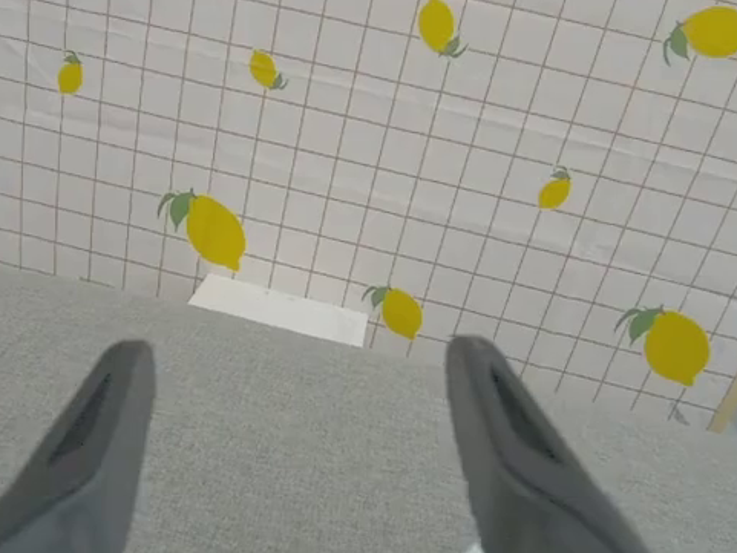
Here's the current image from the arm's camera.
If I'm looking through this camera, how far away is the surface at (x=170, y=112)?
924 millimetres

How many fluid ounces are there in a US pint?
16 fluid ounces

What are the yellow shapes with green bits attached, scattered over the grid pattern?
They are printed lemons with green leaves.

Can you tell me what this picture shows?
Two dark, blurry gripper fingers reach over a grey textured surface, with a white flat strip lying in front of a white grid-patterned backdrop decorated with lemons.

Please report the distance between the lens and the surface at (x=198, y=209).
972 millimetres

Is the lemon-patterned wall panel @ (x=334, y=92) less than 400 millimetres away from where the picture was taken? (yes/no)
no

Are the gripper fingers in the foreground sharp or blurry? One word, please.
Blurry

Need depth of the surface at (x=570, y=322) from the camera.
994 millimetres

